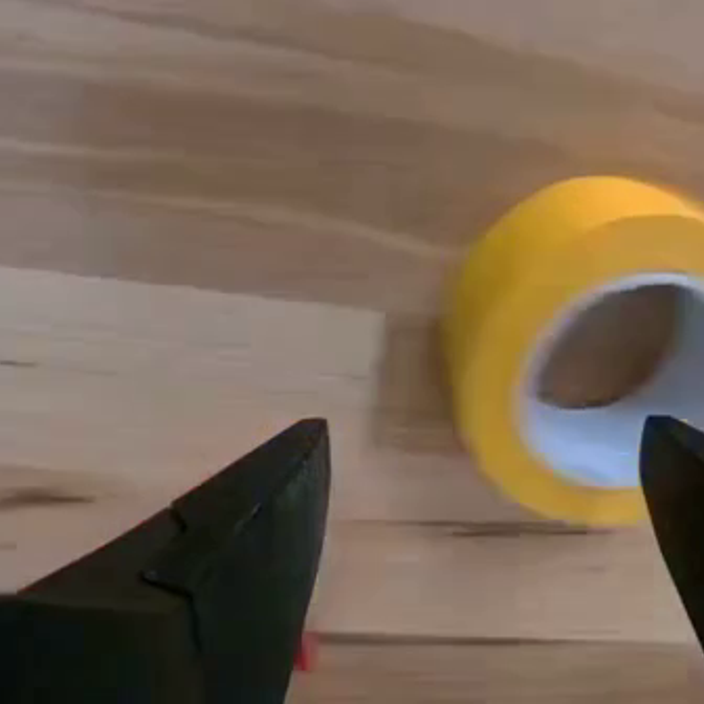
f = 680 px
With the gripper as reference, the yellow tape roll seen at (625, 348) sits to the right.
